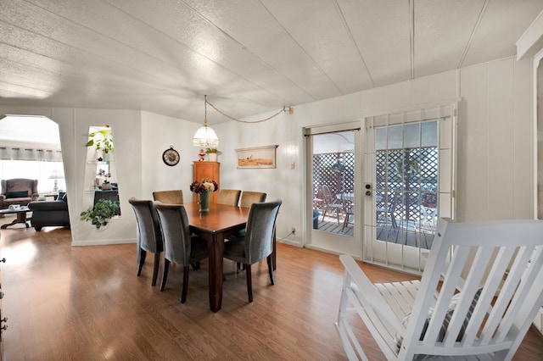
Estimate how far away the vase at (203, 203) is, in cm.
272.9
